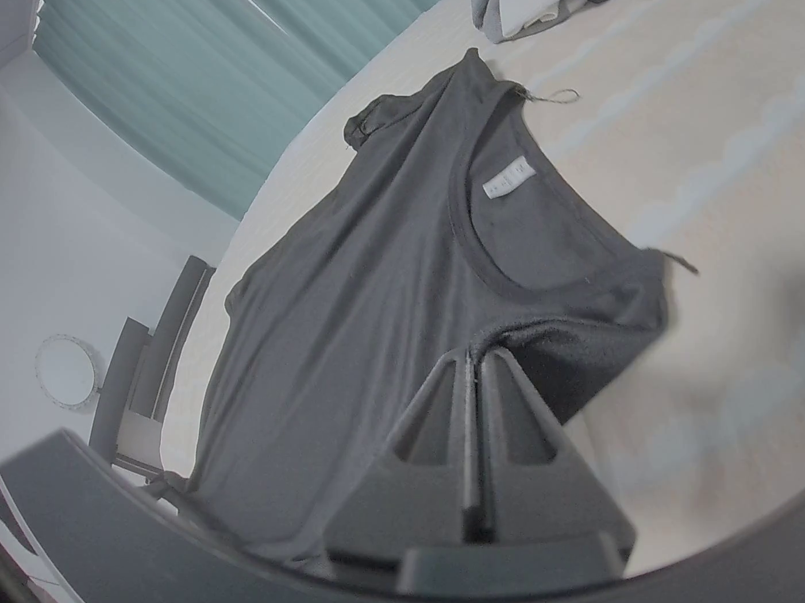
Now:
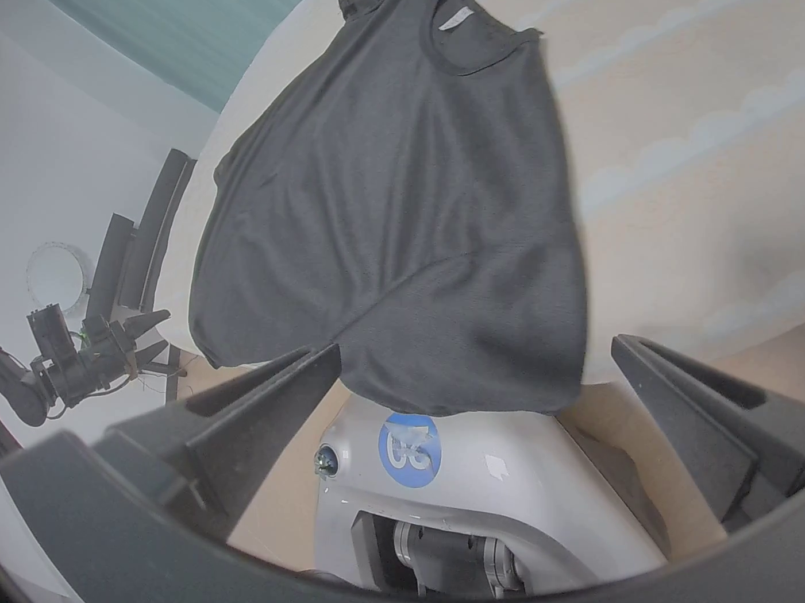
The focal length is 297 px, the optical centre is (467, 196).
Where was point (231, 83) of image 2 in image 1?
[251, 191]
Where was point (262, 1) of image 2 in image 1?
[278, 112]
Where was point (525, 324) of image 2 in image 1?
out of view
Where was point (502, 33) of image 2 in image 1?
[619, 249]
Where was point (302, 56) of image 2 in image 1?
[309, 194]
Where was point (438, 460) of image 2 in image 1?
out of view
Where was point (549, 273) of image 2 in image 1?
out of view
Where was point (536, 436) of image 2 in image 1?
out of view
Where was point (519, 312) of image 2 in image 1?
out of view
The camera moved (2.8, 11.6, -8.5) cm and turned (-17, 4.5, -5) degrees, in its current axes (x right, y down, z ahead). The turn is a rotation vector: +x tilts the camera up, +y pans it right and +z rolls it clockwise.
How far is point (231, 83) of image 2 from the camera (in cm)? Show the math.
In image 1: (251, 191)
Lens distortion: too large to triangulate
Depth by eye ~ 181.2 cm
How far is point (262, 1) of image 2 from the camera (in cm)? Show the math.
In image 1: (278, 112)
Lens distortion: too large to triangulate
Depth by eye ~ 134.9 cm
